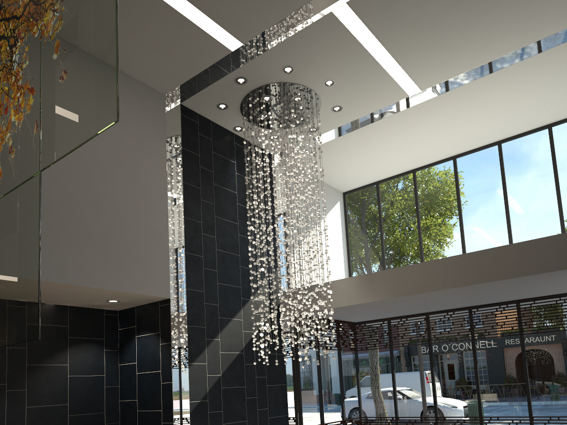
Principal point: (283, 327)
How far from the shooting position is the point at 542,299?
8.56m

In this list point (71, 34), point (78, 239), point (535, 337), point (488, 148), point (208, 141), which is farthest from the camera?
point (488, 148)

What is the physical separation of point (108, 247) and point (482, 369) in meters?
7.05

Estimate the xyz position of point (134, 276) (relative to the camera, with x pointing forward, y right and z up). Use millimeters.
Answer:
(6425, -2008, 683)

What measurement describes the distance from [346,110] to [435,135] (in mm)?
2056

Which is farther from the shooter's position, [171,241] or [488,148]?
[488,148]

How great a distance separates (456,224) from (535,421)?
406cm

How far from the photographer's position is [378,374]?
1053cm

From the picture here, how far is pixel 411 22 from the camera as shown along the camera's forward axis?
6.05 metres

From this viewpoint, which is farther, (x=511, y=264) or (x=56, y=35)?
(x=511, y=264)

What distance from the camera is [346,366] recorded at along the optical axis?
10.5m

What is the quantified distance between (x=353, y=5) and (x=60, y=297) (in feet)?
17.1

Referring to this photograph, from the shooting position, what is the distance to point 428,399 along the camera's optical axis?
981 cm

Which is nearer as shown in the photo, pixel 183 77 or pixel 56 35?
pixel 56 35

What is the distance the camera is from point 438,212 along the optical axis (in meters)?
9.92

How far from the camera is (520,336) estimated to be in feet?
28.8

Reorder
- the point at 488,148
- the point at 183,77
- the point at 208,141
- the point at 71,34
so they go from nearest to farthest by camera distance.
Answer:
the point at 71,34
the point at 183,77
the point at 208,141
the point at 488,148

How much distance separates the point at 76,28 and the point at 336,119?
735 centimetres

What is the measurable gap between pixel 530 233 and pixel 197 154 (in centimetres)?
614

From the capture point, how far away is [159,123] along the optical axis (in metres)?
7.09

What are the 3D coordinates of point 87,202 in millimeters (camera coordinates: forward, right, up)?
(6007, -2463, 1572)

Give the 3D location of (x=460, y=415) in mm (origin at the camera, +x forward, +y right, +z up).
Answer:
(9397, 3482, -1747)

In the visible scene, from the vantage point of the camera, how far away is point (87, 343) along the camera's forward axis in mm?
7171
